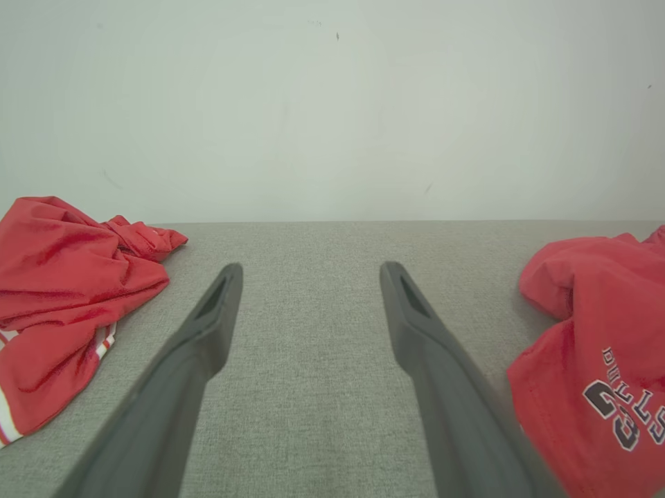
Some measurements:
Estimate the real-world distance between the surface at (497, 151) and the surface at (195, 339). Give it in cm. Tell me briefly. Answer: Straight line: 69.8 centimeters.
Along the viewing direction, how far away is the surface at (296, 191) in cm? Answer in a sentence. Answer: The depth is 63.7 centimeters.
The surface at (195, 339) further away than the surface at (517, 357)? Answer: nope
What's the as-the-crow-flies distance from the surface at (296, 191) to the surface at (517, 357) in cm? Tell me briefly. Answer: Looks like 48.3 centimeters.
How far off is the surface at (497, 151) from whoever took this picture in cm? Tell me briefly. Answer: About 65.0 centimeters from the camera.
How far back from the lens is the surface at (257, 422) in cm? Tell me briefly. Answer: Close to 20.1 centimeters.
